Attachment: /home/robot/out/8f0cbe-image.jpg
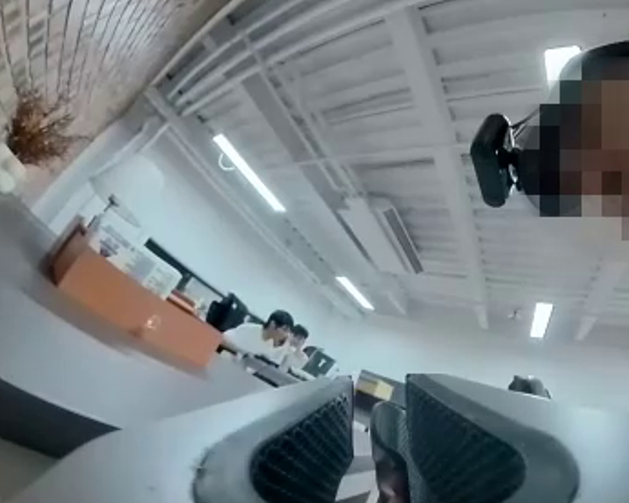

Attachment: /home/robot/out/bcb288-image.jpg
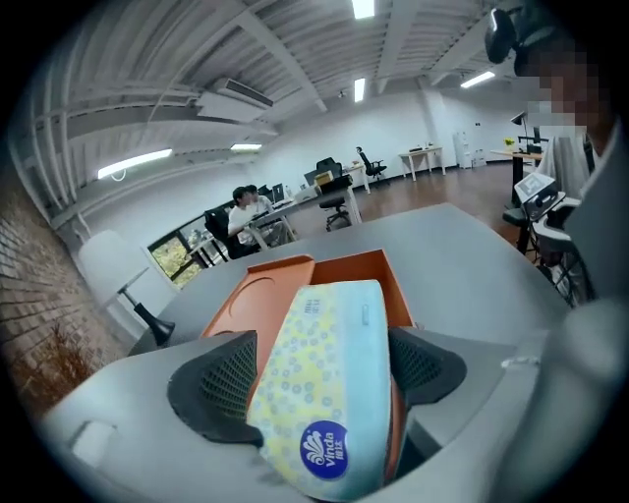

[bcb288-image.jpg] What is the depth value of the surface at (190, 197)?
9.0 feet.

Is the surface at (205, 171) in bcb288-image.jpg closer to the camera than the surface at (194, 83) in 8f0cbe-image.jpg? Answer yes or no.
No.

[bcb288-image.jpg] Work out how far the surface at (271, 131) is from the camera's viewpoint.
11.1 feet.

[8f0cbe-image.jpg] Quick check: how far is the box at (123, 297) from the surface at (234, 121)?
10.6 feet.

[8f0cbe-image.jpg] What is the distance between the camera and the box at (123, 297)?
1.1 feet.

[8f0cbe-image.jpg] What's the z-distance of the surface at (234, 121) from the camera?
10.1 feet.

